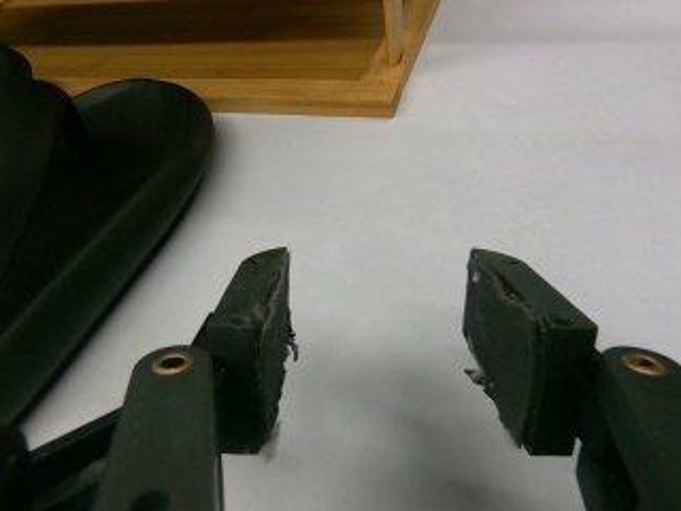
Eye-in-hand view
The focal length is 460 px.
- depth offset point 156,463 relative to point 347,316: -10.1cm.
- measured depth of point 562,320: 7.0cm.
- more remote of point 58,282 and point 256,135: Point 256,135.
